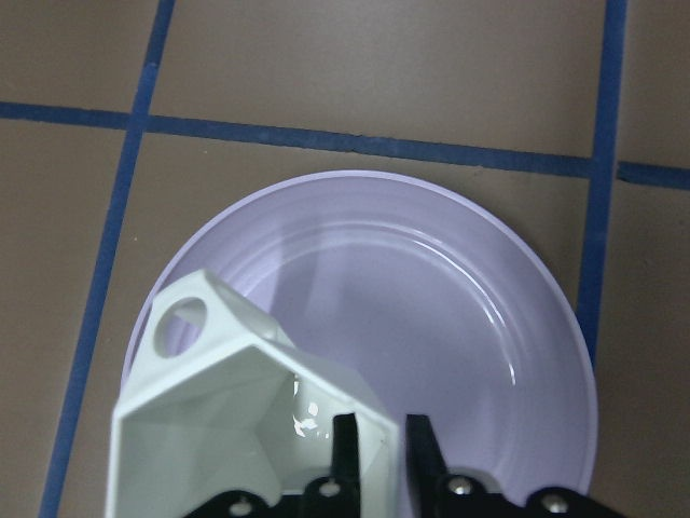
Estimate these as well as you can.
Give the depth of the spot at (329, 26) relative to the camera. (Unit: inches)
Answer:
About 10.1 in.
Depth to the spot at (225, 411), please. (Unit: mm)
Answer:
About 192 mm.
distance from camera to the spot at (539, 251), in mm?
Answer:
About 225 mm.
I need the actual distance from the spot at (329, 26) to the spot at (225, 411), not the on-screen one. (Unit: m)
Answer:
About 0.194 m.
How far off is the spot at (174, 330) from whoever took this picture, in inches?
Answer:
About 7.5 in.
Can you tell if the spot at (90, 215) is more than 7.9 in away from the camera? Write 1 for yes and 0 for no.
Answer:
1
